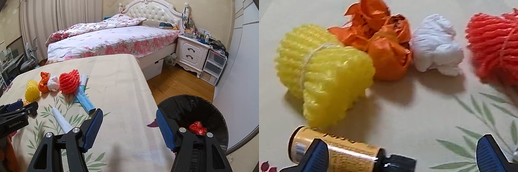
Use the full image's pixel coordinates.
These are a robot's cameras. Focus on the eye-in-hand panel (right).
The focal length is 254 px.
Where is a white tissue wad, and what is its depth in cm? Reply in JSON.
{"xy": [438, 45], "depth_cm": 17.3}
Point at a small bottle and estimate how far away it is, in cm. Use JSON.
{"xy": [353, 162], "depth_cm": 12.4}
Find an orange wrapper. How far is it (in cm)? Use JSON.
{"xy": [382, 41], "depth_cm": 16.7}
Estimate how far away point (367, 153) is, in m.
0.126
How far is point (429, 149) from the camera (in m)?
0.151
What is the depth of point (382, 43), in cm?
16.6
